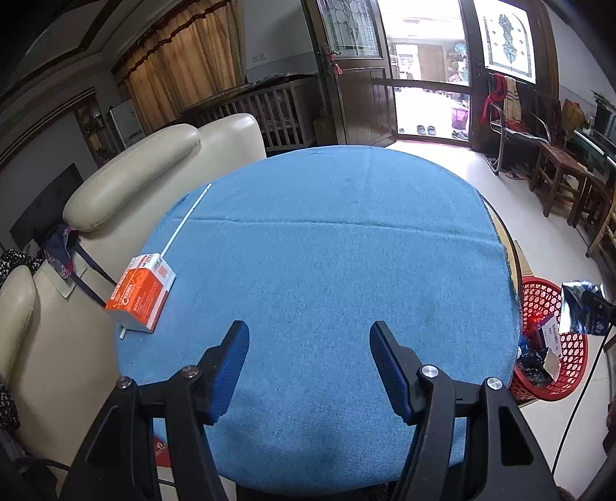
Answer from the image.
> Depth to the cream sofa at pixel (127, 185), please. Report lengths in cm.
Approx. 47.2cm
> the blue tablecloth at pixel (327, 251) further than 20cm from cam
Yes
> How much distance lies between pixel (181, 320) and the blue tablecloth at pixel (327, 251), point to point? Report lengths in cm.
Approx. 27.0cm
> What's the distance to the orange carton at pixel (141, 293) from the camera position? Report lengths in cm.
Approx. 31.9cm
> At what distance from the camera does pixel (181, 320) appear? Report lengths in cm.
Approx. 34.3cm
